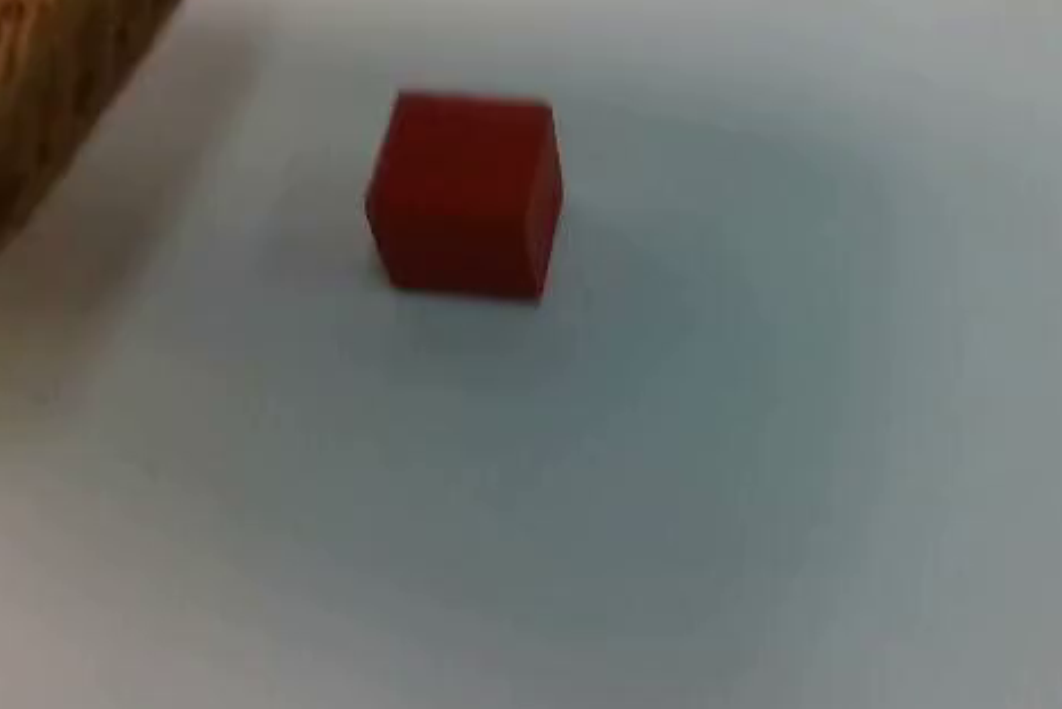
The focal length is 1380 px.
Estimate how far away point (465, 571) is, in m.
0.395
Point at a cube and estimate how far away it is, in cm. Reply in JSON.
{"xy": [465, 200], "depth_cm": 40.9}
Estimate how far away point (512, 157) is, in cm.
41.7
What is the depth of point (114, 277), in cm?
45.6
